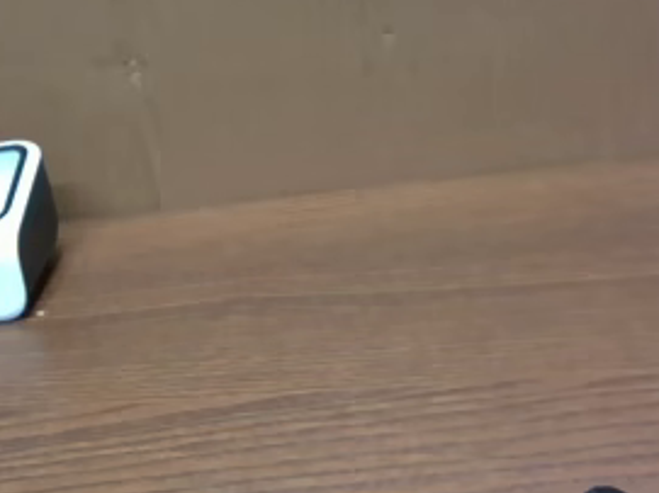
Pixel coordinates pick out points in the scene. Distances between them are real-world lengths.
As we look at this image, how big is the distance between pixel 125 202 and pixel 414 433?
0.36m

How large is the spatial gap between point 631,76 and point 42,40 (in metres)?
0.43

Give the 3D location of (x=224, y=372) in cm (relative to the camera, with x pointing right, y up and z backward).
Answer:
(-5.8, -6.9, -43.2)

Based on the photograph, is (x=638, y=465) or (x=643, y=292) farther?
(x=643, y=292)

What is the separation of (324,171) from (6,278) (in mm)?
260

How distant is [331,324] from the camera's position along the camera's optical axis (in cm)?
46.5

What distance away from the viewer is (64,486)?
1.185 feet

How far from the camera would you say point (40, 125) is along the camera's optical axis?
24.07 inches

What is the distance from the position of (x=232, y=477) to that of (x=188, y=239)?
260mm

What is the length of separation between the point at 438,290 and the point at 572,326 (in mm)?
79

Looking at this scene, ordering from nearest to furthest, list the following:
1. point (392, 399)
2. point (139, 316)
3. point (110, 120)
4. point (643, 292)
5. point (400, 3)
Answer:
point (392, 399) → point (643, 292) → point (139, 316) → point (400, 3) → point (110, 120)

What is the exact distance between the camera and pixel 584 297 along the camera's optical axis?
46.3 centimetres

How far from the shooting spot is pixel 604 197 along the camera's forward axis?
0.57m

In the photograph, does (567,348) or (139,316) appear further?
(139,316)

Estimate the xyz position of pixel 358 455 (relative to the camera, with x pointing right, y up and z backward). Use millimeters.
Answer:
(12, -95, -366)

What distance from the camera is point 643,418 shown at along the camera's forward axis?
1.226ft

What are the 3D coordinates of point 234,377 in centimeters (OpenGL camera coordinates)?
(-5.2, -7.1, -42.7)

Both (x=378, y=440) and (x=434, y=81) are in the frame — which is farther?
(x=434, y=81)

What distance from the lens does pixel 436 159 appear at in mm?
623

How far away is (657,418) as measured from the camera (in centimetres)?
37.3

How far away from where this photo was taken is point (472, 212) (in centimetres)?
56.9

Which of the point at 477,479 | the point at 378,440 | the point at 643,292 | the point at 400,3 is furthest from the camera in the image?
the point at 400,3

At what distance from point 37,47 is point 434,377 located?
0.39 metres
